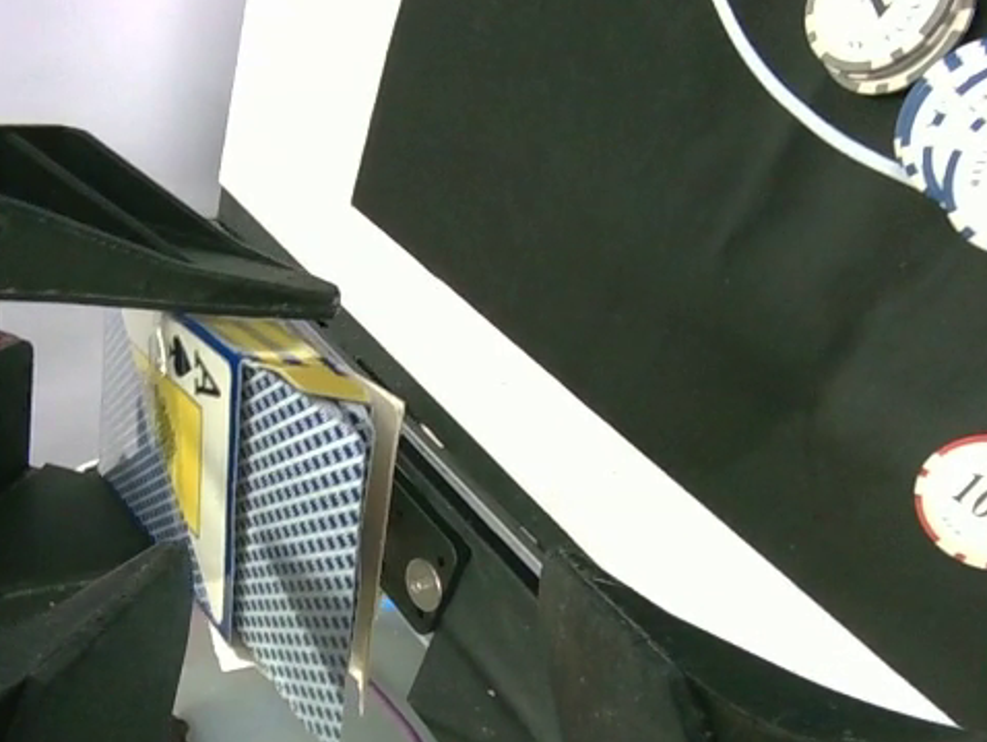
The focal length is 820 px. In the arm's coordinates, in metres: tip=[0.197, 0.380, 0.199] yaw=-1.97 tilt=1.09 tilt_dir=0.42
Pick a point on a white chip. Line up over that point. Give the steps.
White chip: pixel (979, 488)
Going straight down, the gripper lands at: (365, 562)
Error right in the picture ≈ 0.033 m
Error up in the picture ≈ -0.007 m, ignoring height (the point only appears above the landing spot because of the viewpoint)
Picture right, in the arm's axes = (cos(yaw), sin(yaw)) = (cos(-1.97), sin(-1.97)) = (-0.389, -0.921)
Picture up, in the arm's axes = (-sin(yaw), cos(yaw)) = (0.921, -0.389)
Move = error right × picture right + error up × picture up = 0.033 × (-0.389, -0.921) + (-0.007) × (0.921, -0.389) = (-0.019, -0.028) m
Goal = tip + move = (0.197, 0.380) + (-0.019, -0.028) = (0.178, 0.352) m
Length of the move = √((-0.019)² + (-0.028)²) = 0.034 m
Lined up before moving (within 0.02 m)? 0.034 ≥ 0.02, so no
